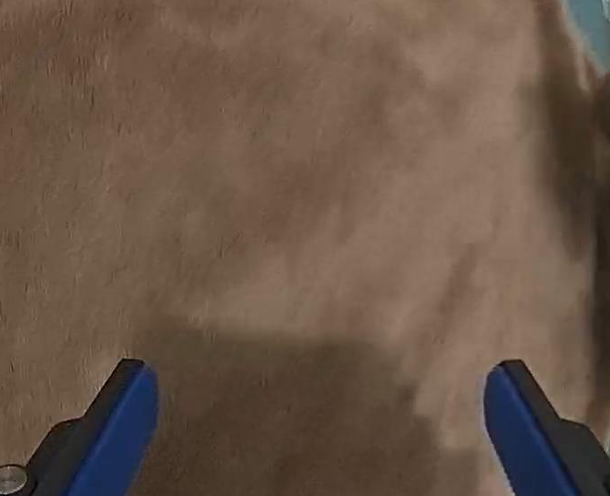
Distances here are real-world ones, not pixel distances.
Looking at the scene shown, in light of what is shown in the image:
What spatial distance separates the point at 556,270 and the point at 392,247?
4.40 inches

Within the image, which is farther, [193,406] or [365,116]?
[365,116]

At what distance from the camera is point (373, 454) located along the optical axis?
0.637ft

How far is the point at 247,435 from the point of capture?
0.169 meters

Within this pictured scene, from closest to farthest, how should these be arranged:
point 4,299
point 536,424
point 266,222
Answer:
point 536,424
point 4,299
point 266,222

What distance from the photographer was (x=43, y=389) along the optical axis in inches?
5.46

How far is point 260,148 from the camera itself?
187 mm

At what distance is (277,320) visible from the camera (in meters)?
0.180

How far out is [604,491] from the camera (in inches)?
2.75

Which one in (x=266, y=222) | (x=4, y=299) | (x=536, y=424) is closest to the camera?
(x=536, y=424)

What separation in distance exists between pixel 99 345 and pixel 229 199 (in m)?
0.062

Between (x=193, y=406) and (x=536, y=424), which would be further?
(x=193, y=406)

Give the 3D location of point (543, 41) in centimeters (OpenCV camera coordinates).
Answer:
(14.3, -12.3, 29.4)

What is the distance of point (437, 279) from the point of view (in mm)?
220

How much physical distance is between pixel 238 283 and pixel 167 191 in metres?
0.036

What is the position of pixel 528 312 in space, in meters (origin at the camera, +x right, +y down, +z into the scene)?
(0.106, 0.032, 0.248)

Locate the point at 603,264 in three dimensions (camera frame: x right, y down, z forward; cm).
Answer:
(17.4, 1.1, 29.0)

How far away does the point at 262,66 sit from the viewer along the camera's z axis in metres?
0.193

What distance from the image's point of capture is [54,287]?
0.473 ft

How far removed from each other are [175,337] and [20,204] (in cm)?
6.0

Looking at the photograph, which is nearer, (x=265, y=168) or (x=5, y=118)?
(x=5, y=118)

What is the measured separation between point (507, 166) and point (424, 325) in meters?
0.097

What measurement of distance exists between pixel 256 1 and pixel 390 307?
0.415ft
